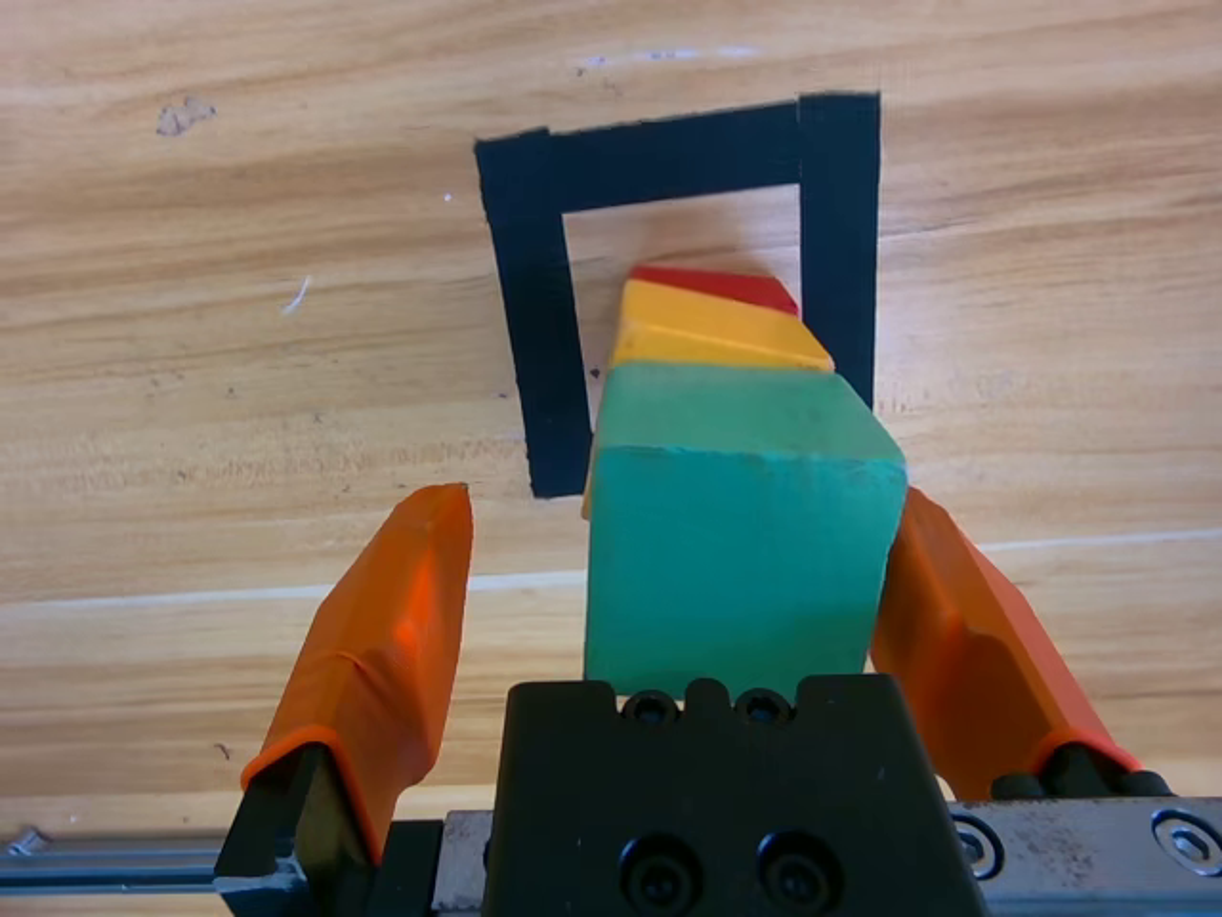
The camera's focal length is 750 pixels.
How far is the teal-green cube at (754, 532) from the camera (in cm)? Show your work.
Physical size ≈ 4.3 cm
Edges: (590, 525), (892, 539)
Size in the image = √((892 − 590)² + (539 − 525)²) = 302 px
Distance from the camera = focal length × physical size ÷ size in the image = 750 × 4.3 ÷ 302 = 10.7 cm
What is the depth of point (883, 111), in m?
0.184
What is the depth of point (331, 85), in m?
0.191
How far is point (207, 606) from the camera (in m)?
0.260
